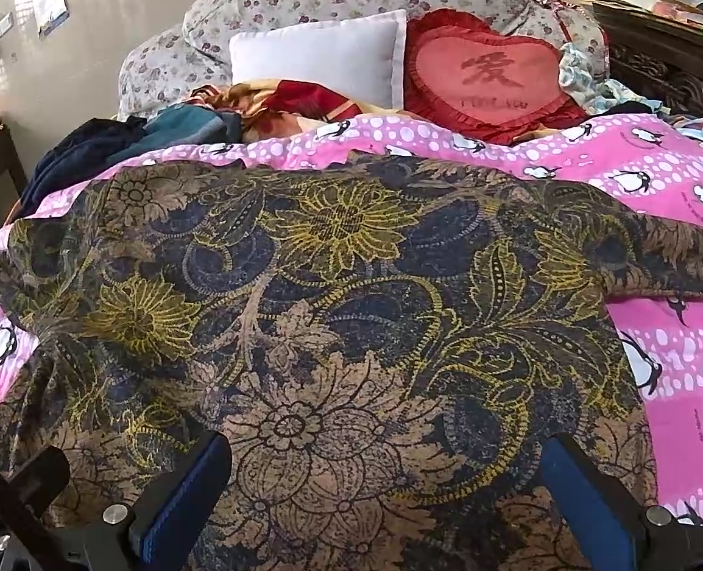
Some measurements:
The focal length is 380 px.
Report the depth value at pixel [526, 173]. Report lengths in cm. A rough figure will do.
45
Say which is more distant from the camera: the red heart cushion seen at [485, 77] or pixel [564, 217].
red heart cushion seen at [485, 77]
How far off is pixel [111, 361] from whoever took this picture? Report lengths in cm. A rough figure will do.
21
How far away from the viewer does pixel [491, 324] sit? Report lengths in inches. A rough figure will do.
8
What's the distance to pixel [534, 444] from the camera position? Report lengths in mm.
160
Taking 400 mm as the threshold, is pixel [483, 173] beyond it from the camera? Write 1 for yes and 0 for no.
0
